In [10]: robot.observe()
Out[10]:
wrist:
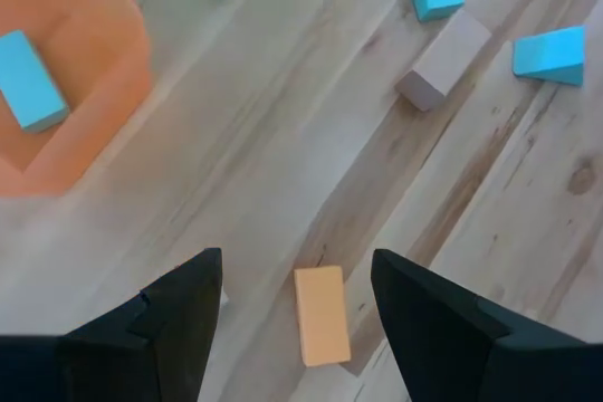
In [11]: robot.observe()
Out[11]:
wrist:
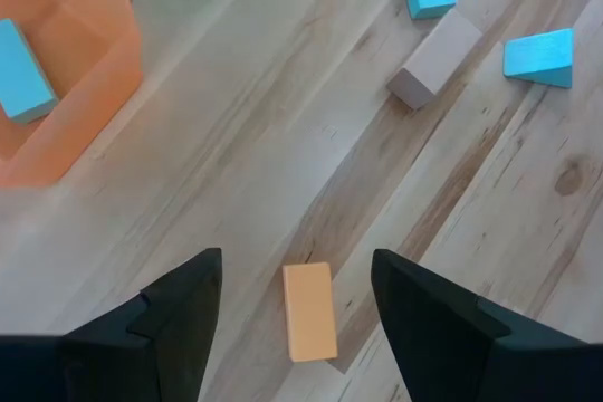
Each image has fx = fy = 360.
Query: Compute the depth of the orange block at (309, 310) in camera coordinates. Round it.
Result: 23 centimetres
